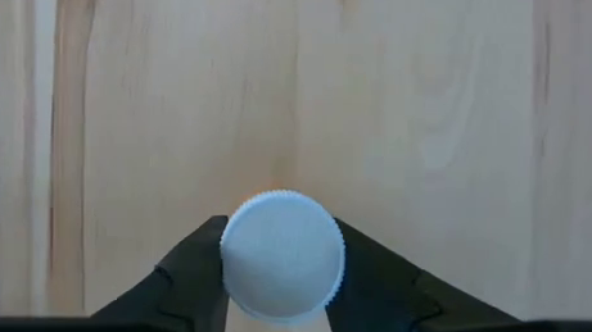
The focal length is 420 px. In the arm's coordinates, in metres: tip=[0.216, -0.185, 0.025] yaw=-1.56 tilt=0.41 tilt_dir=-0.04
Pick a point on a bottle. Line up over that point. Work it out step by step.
Bottle: at (281, 255)
Where the gripper would land: (281, 237)
Error right in the image ≈ -0.003 m
Error up in the image ≈ -0.001 m
Image right, in the arm's axes = (cos(yaw), sin(yaw)) = (cos(-1.56), sin(-1.56)) = (0.011, -1.000)
Image up, in the arm's axes = (-sin(yaw), cos(yaw)) = (1.000, 0.011)
Move = error right × image right + error up × image up = -0.003 × (0.011, -1.000) + (-0.001) × (1.000, 0.011) = (-0.001, 0.003) m
Goal = tip + move = (0.216, -0.185) + (-0.001, 0.003) = (0.215, -0.182) m
Length of the move = √((-0.001)² + 0.003²) = 0.003 m
Lined up before the move (within 0.02 m)? 0.003 < 0.02, so yes
